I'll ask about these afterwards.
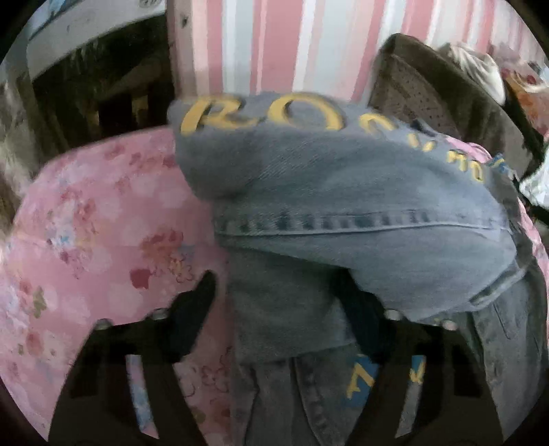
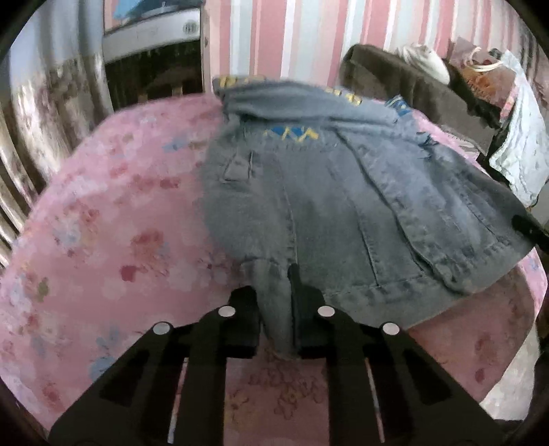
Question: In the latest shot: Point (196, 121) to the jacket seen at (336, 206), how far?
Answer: 12.1 inches.

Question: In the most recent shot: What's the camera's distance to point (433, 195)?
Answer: 8.5 inches.

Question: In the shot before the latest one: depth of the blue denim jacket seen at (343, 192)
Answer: 3.9 inches.

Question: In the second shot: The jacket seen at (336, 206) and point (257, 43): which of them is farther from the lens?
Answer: Point (257, 43).

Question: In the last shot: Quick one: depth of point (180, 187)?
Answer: 8.7 inches.

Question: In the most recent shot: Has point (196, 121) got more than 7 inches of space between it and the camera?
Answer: Yes.

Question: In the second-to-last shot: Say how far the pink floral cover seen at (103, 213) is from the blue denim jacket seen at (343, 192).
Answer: 7.9 inches.

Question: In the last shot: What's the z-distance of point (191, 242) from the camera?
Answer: 6.9 inches.

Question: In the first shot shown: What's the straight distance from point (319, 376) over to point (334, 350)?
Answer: 0.7 inches.

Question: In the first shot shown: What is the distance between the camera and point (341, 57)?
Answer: 21.6 inches.

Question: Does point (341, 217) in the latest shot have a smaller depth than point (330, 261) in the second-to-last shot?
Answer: No.

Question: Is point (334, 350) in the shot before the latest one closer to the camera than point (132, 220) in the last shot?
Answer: Yes.

